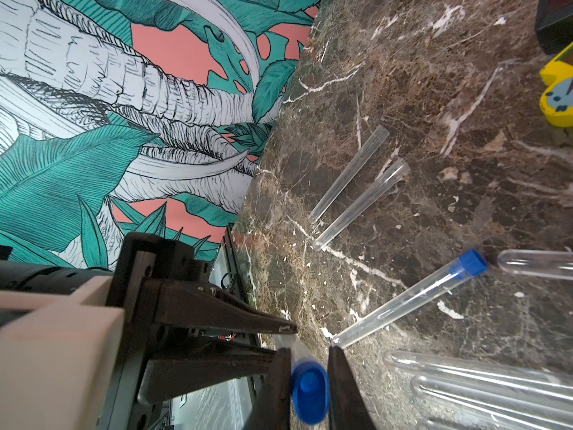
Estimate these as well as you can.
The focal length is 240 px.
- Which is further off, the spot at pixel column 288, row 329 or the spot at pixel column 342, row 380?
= spot at pixel column 288, row 329
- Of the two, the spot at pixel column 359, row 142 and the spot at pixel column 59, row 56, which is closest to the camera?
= spot at pixel column 359, row 142
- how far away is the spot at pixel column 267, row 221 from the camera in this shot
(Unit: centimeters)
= 49.5
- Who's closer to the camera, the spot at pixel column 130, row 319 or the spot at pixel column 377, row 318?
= spot at pixel column 130, row 319
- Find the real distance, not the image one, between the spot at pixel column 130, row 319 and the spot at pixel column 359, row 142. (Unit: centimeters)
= 28.2
